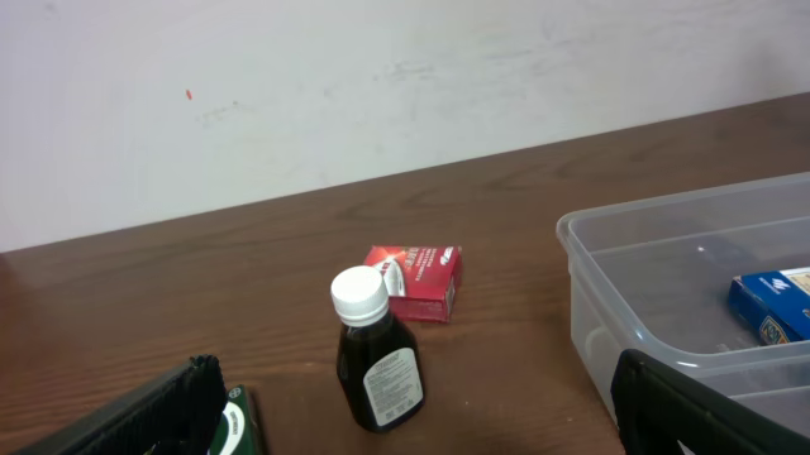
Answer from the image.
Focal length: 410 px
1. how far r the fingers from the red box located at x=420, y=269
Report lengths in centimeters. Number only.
25.5
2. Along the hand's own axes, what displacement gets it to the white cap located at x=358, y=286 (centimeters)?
2.6 to the left, 5.3 down and 11.4 forward
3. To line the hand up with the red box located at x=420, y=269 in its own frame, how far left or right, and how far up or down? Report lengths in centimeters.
1.1 to the right and 11.3 down
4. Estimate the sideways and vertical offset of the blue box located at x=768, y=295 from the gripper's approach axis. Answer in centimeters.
23.7 to the right and 8.5 down
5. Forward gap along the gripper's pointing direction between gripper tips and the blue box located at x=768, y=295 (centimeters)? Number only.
15.0
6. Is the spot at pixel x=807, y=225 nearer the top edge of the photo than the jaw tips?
Yes
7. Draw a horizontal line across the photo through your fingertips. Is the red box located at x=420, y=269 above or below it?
Above
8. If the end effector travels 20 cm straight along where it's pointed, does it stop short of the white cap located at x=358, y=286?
No
